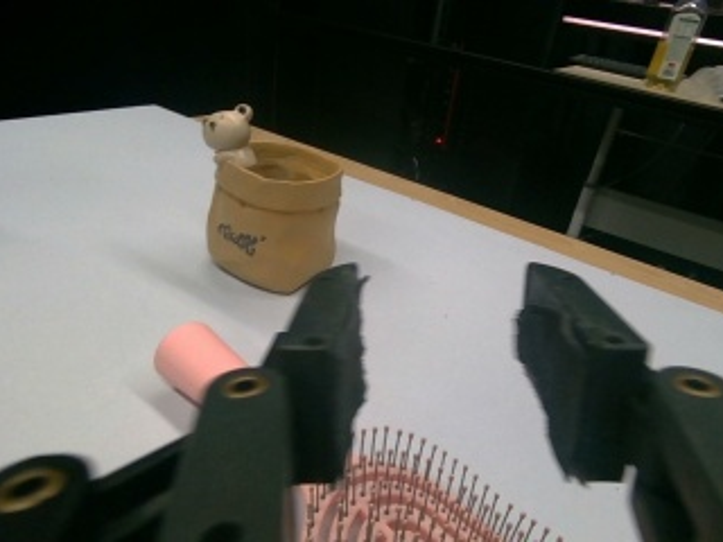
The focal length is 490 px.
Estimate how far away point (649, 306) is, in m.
0.378
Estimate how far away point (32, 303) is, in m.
0.270
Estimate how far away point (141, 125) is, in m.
0.567
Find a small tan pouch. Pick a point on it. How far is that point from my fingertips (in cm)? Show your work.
Where the fingertips would meet: pixel (440, 299), depth ≈ 11.2 cm
Small tan pouch: pixel (274, 208), depth ≈ 28.5 cm
Ahead = object depth − fingertip depth = 28.5 − 11.2 = 17.3 cm
Right of the fingertips ≈ -8.2 cm
Down from the fingertips ≈ -4.2 cm
Distance = √(ahead² + right² + down²) = √(17.3² + (-8.2)² + (-4.2)²) = 19.6 cm
